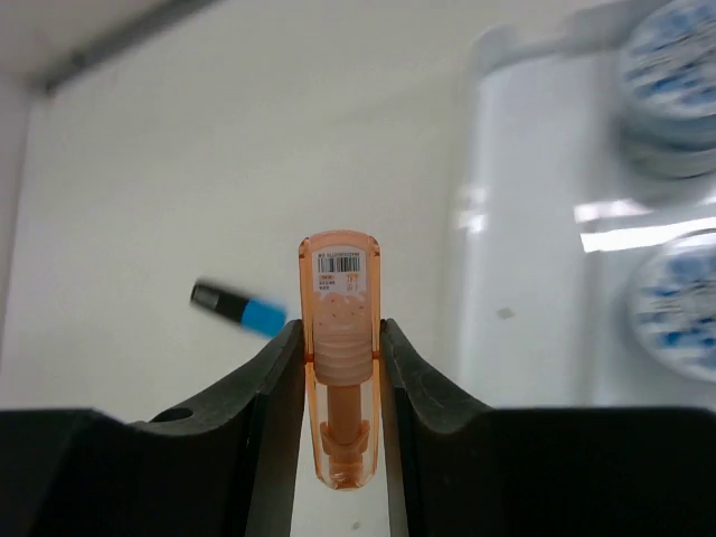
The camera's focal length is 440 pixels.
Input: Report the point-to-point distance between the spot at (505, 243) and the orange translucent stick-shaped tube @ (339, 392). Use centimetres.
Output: 19.0
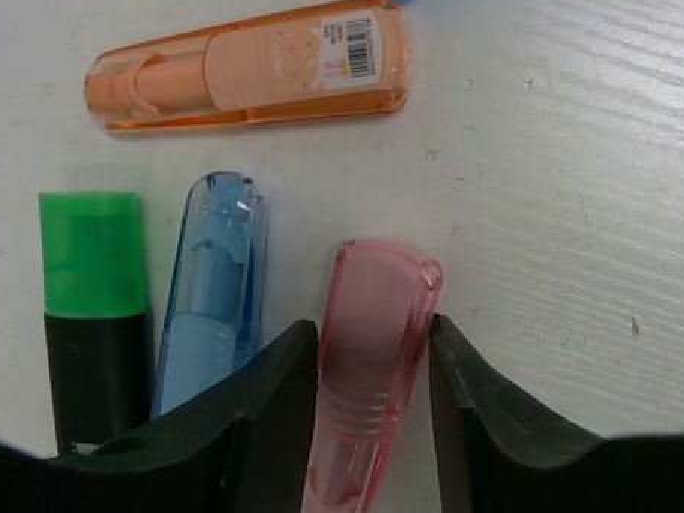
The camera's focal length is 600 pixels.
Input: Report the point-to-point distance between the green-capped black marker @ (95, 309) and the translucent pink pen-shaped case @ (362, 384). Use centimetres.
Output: 7.1
